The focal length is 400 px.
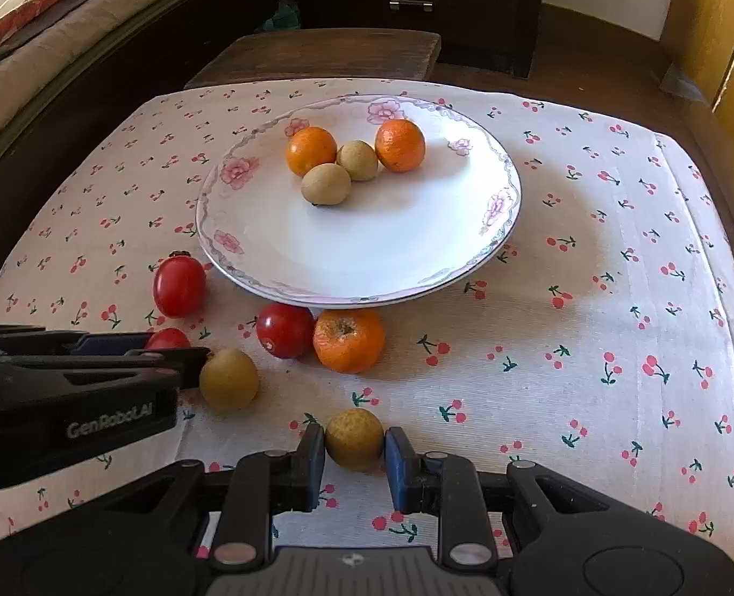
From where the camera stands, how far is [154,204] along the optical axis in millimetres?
271

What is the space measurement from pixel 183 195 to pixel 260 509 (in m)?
0.27

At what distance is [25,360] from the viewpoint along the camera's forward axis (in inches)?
3.46

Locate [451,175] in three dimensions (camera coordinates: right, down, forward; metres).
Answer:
(0.054, -0.079, 0.245)

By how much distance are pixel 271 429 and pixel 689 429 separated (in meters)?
0.22

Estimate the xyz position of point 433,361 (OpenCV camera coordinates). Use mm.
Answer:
(32, 30, 188)

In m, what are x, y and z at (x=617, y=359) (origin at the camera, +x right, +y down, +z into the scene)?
(0.130, 0.028, 0.178)

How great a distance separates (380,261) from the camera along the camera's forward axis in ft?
0.71

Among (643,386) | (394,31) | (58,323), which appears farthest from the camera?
(394,31)

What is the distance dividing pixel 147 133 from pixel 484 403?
0.39m

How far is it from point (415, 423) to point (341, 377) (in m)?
0.04

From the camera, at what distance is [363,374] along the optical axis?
0.614 ft

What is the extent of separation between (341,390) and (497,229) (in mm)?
110

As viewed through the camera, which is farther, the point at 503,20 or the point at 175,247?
the point at 503,20

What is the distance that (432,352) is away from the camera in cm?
19.0

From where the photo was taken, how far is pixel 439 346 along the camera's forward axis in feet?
0.63

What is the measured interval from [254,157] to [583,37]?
1.21 m

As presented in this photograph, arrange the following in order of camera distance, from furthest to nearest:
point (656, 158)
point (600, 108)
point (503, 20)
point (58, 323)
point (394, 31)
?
point (600, 108) > point (503, 20) > point (394, 31) > point (656, 158) > point (58, 323)

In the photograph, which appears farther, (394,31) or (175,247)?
(394,31)

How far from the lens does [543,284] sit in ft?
0.68

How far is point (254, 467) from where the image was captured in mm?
84

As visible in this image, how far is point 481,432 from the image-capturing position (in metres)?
0.17

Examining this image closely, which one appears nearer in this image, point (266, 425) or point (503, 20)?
point (266, 425)
